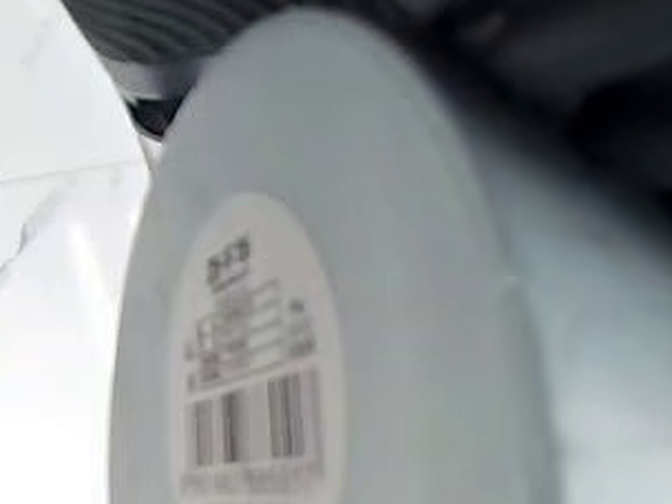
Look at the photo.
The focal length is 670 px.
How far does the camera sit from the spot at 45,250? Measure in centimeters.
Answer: 59.0
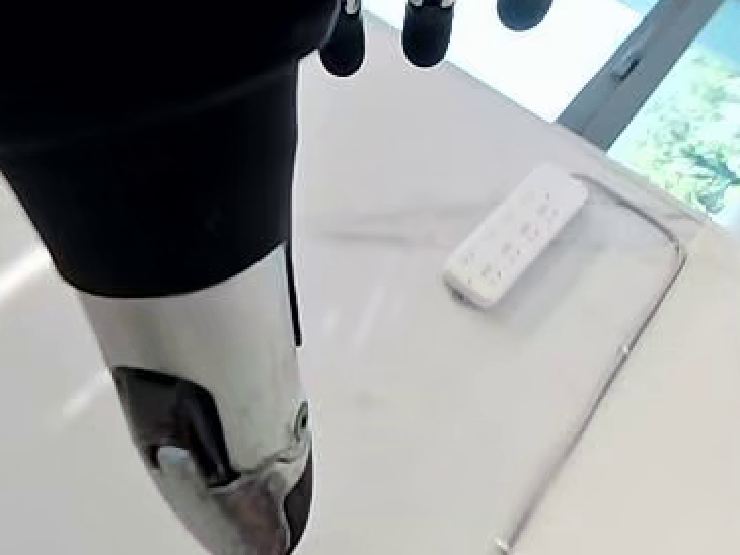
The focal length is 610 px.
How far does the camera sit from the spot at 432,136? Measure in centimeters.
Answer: 66.3
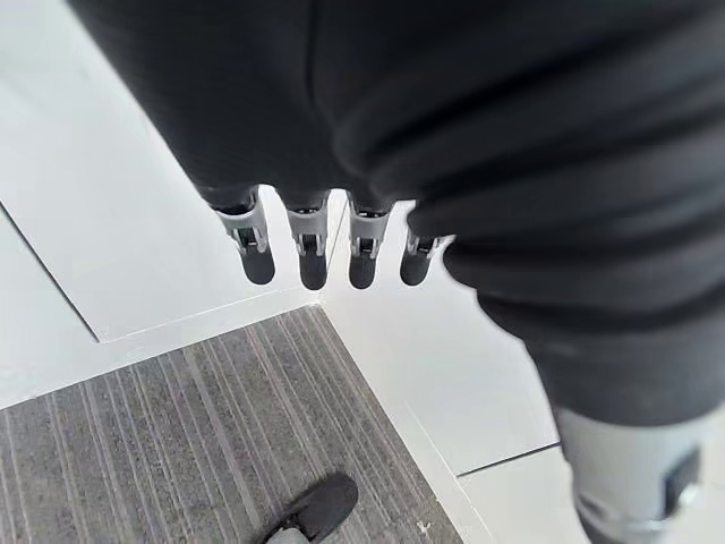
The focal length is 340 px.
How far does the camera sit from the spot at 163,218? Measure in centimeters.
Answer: 39.6
